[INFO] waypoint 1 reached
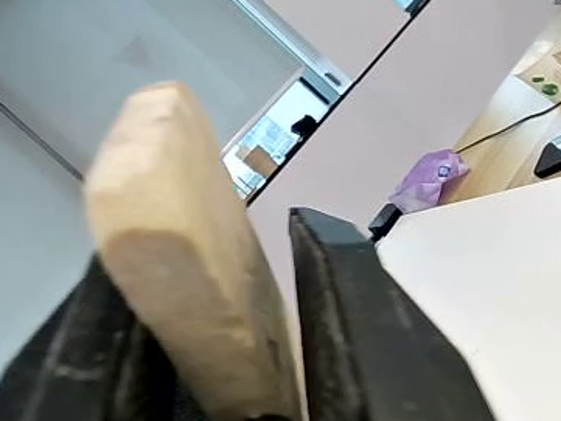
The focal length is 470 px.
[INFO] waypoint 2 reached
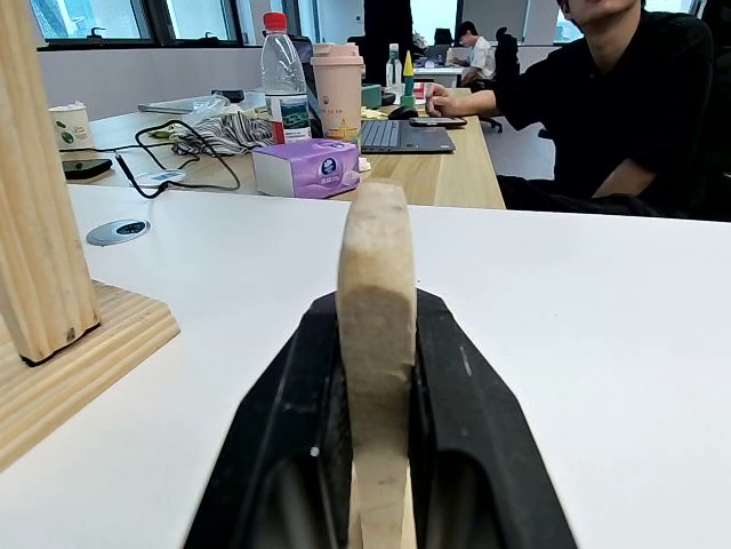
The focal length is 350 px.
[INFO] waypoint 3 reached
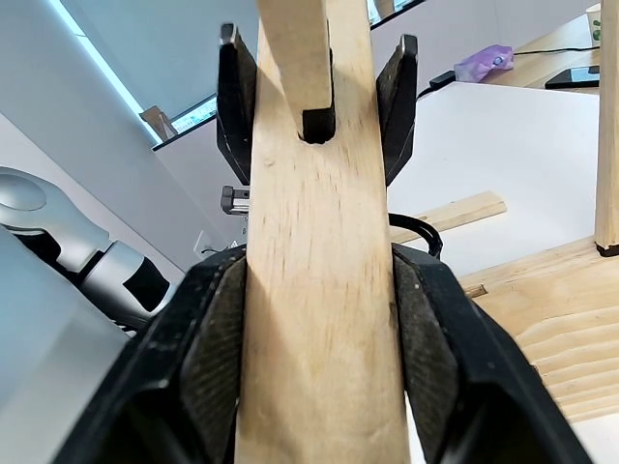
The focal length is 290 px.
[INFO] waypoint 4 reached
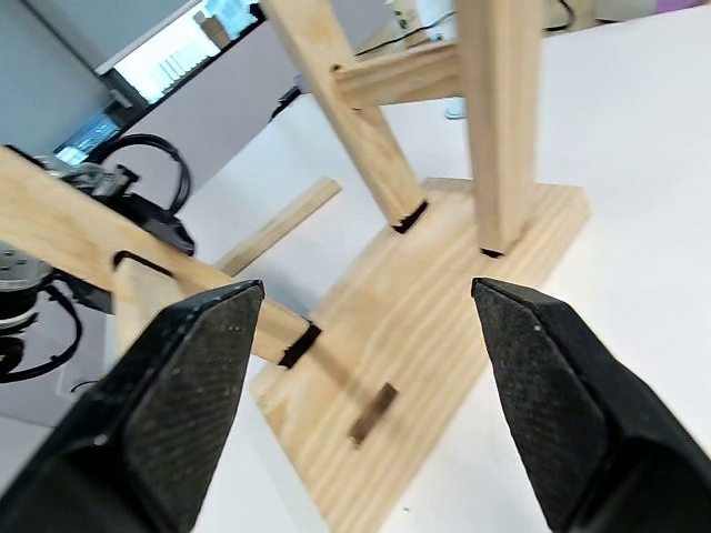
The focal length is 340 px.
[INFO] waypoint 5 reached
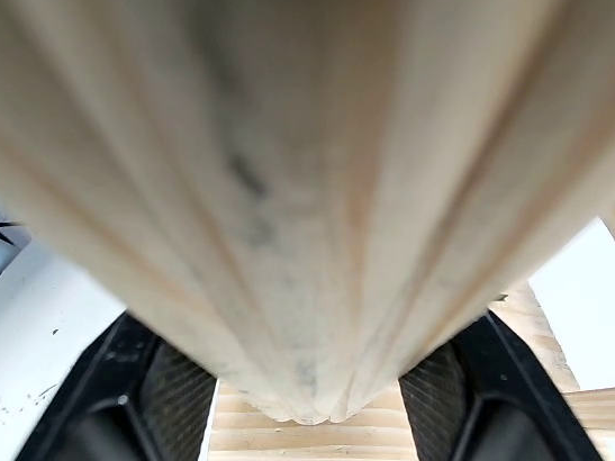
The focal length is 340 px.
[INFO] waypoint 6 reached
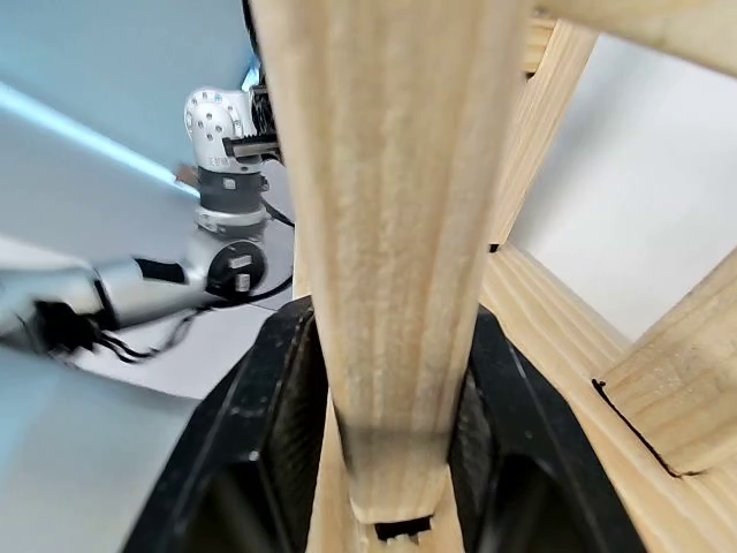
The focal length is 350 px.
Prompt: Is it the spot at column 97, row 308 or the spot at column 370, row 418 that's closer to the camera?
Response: the spot at column 370, row 418

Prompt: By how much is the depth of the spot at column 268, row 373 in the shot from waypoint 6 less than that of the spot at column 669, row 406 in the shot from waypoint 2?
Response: 115 mm

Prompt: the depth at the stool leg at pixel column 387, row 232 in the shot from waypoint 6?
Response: 51 mm

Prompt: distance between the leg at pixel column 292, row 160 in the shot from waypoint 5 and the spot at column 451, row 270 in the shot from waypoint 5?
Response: 30 mm

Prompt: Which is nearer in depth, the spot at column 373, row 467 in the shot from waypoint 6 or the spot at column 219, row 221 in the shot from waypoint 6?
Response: the spot at column 373, row 467 in the shot from waypoint 6

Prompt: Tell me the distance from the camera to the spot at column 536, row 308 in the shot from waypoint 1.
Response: 491 mm

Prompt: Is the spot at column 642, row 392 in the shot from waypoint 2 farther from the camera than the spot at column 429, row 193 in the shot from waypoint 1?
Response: no

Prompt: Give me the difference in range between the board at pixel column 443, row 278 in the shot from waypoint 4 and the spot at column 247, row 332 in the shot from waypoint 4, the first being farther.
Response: 150 mm

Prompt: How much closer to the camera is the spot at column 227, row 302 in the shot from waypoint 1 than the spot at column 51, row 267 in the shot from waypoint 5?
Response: 180 mm

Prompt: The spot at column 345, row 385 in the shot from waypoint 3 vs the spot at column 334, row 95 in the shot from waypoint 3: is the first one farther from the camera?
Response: no

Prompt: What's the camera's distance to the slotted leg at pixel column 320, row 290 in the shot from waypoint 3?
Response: 81 mm

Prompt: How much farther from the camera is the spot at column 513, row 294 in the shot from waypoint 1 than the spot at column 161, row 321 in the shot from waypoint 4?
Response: 468 mm

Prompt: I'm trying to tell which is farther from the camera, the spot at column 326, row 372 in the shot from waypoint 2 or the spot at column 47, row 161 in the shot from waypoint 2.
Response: the spot at column 47, row 161 in the shot from waypoint 2

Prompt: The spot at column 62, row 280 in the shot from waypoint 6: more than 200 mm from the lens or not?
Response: yes

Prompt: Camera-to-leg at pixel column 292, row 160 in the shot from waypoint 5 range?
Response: 48 mm

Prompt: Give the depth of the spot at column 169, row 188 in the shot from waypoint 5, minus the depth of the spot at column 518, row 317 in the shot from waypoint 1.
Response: -458 mm

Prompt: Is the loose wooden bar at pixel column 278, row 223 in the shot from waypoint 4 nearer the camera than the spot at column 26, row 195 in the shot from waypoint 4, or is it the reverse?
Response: the spot at column 26, row 195 in the shot from waypoint 4

